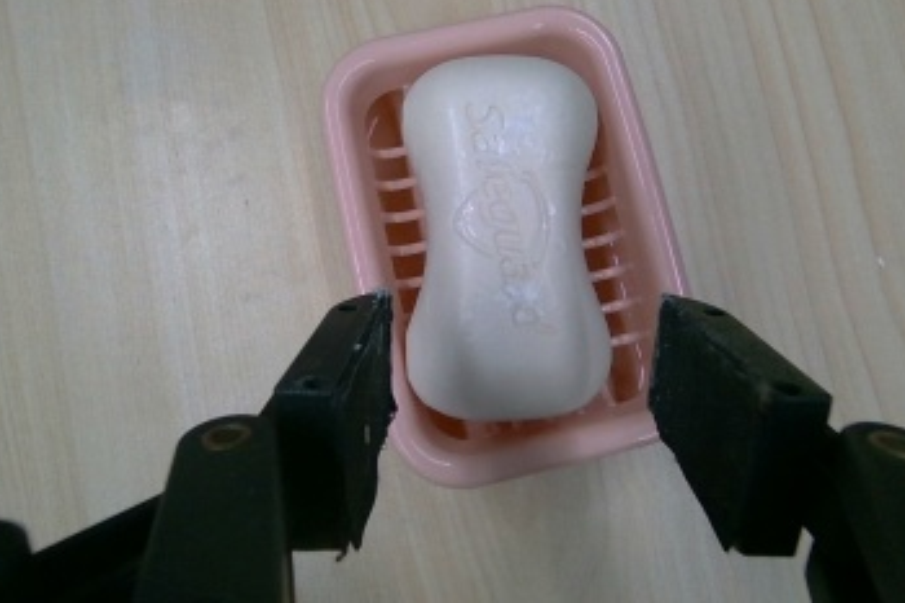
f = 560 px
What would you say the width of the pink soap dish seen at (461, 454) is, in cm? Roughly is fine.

8 centimeters.

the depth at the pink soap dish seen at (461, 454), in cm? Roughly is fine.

14 centimeters.

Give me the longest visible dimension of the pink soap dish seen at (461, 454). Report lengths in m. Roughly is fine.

0.12 meters.

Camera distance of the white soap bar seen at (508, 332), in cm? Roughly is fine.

13 centimeters.

